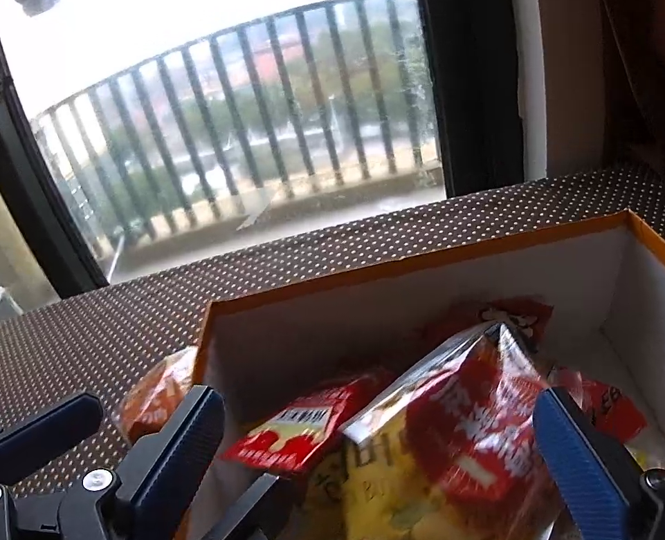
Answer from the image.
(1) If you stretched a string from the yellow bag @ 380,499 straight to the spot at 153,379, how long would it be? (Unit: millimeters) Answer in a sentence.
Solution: The distance separating the yellow bag @ 380,499 and the spot at 153,379 is roughly 241 mm.
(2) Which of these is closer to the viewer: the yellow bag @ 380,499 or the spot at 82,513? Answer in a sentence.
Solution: Comparing how far the yellow bag @ 380,499 and the spot at 82,513 are from the camera, the nearer is the spot at 82,513.
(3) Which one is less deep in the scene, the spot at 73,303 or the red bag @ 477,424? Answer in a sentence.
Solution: Out of the spot at 73,303 and the red bag @ 477,424, closest to the camera is the red bag @ 477,424.
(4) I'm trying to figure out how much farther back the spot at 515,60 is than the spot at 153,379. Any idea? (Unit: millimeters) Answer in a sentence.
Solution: The spot at 515,60 is farther from the camera than the spot at 153,379 by 179 mm.
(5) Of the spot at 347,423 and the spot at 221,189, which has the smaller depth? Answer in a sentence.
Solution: Looking at the spot at 347,423 and the spot at 221,189, the camera sits closer to the spot at 347,423.
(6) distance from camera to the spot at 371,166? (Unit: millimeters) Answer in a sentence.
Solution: From where the picture was taken, the spot at 371,166 is about 732 mm away.
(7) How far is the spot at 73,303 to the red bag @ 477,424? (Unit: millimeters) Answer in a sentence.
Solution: The direct distance between the spot at 73,303 and the red bag @ 477,424 works out to 598 mm.
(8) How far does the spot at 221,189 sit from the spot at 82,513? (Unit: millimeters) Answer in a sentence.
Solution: The distance from the spot at 82,513 to the spot at 221,189 is 709 mm.
